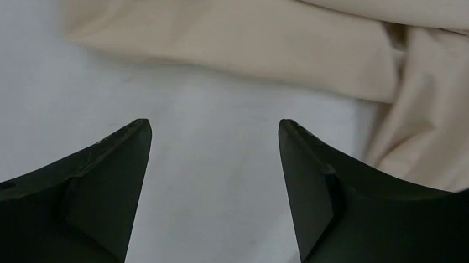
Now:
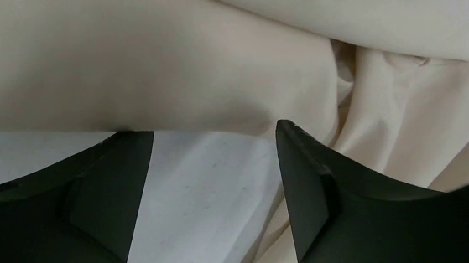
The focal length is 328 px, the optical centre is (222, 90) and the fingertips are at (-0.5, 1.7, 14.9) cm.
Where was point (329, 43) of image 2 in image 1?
[381, 24]
